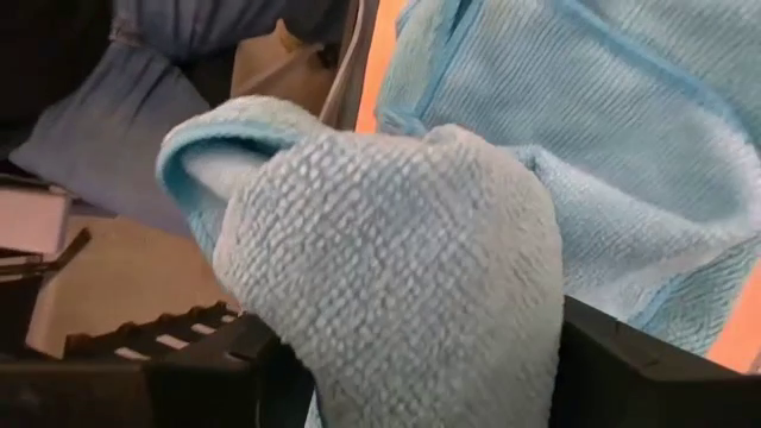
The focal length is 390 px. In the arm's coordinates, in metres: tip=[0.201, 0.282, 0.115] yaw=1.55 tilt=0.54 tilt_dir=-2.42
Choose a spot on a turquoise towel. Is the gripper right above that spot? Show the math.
Turquoise towel: pixel (477, 356)
Spot straight below the gripper: (421, 282)
Gap right in the image: about 0.020 m
Gap up in the image: about -0.009 m
Image right, in the arm's axes = (cos(yaw), sin(yaw)) = (cos(1.55), sin(1.55)) = (0.021, 1.000)
Image up, in the arm's axes = (-sin(yaw), cos(yaw)) = (-1.000, 0.021)
Move = gap right * image right + gap up * image up = 0.020 * (0.021, 1.000) + (-0.009) * (-1.000, 0.021) = (0.009, 0.020) m
Target = tip + move = (0.201, 0.282) + (0.009, 0.020) = (0.210, 0.302) m
Distance to move = sqrt(0.009^2 + 0.020^2) = 0.022 m
Lined up (within 0.02 m)? 0.022 >= 0.02, so no
